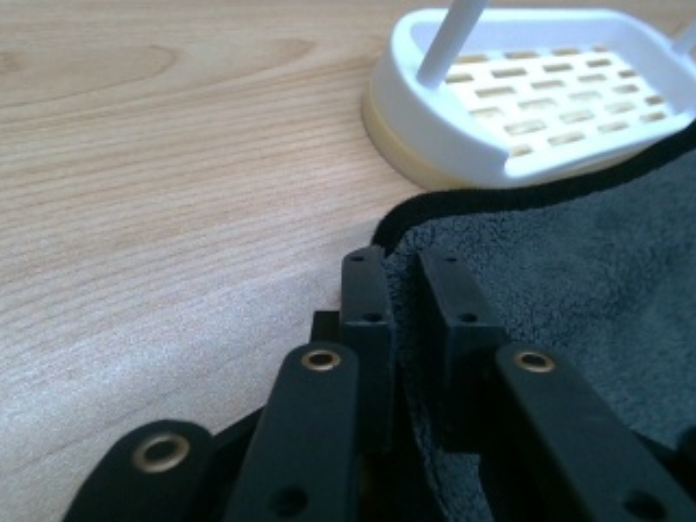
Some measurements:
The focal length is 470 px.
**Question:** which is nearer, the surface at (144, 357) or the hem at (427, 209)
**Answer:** the surface at (144, 357)

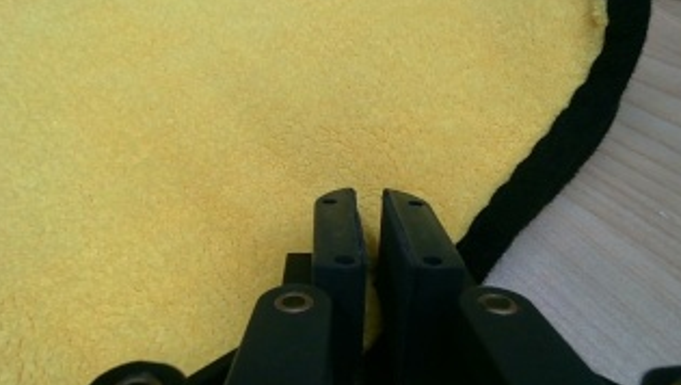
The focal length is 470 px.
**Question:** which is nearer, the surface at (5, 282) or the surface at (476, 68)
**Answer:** the surface at (5, 282)

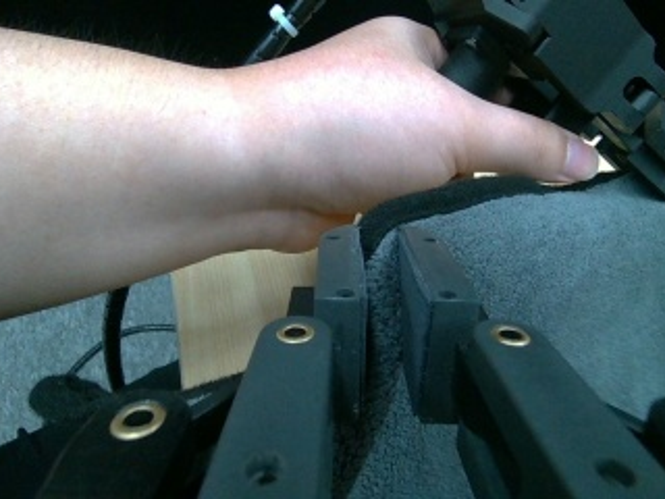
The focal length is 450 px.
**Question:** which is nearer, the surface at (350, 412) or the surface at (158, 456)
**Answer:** the surface at (158, 456)

